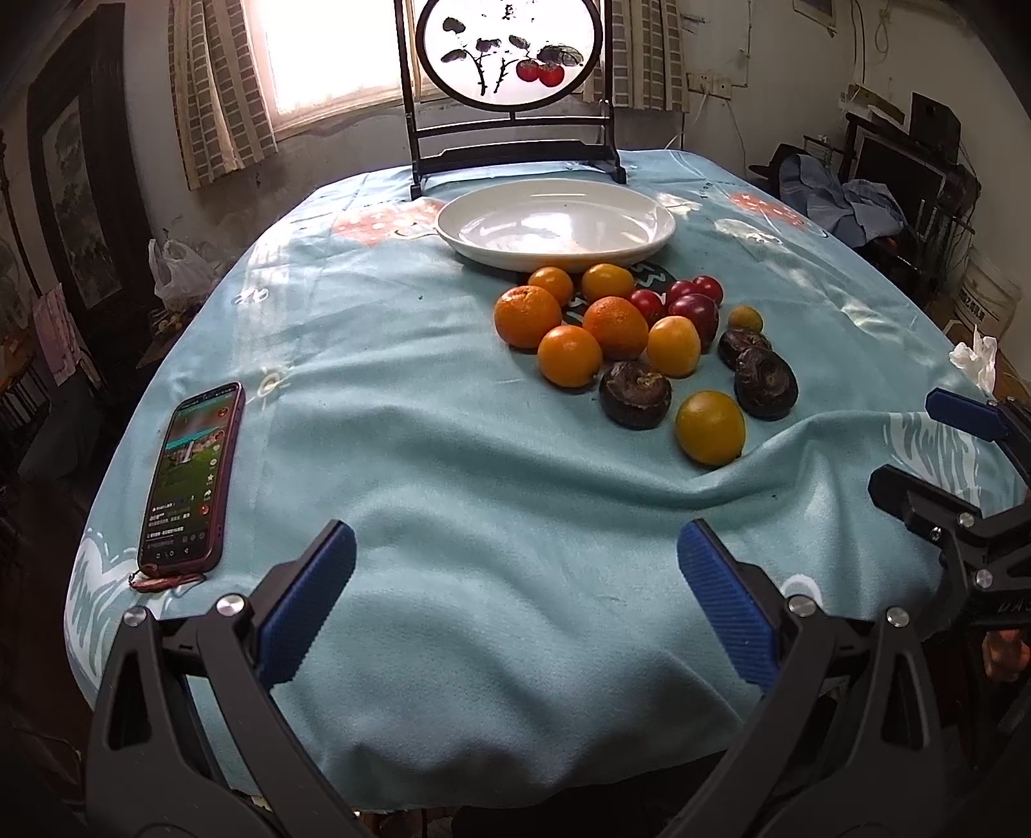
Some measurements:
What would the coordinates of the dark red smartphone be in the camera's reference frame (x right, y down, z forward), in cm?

(-21.7, 6.2, 18.2)

